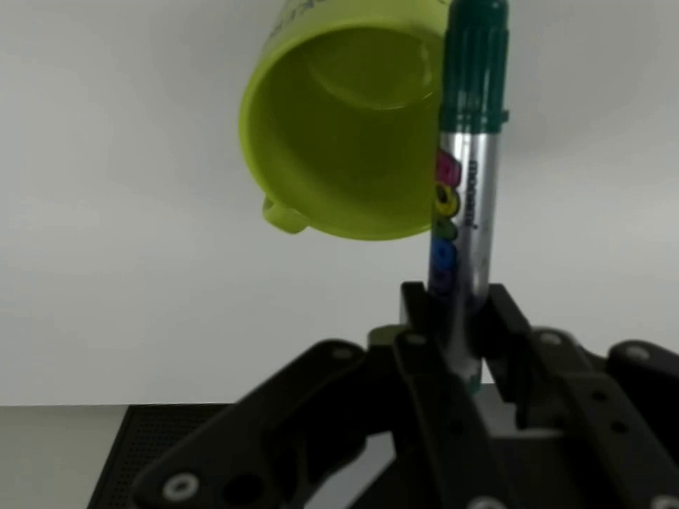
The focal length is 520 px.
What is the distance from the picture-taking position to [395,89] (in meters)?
0.254

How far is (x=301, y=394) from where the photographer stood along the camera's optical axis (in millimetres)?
105

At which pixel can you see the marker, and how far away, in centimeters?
(467, 183), 13.8 centimeters

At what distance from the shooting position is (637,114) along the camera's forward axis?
10.14 inches

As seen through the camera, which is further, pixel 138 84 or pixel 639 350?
pixel 138 84

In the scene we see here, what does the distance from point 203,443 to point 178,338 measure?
1.255 ft

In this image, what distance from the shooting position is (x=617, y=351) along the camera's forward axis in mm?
118

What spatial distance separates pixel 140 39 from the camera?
25.8 centimetres

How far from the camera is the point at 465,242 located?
14.4cm

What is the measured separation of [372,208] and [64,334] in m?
0.370

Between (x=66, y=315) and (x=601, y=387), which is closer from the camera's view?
(x=601, y=387)

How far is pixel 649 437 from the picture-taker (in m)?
0.084

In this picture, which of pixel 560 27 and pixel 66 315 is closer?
pixel 560 27

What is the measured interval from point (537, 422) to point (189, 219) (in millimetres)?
278

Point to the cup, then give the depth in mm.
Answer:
(345, 148), 239 mm

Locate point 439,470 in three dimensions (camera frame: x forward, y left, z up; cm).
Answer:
(7.6, -1.5, -3.2)

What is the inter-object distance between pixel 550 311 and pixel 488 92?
0.292m

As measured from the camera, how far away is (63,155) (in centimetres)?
31.7

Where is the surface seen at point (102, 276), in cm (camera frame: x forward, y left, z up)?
(40.2, 17.9, -1.7)
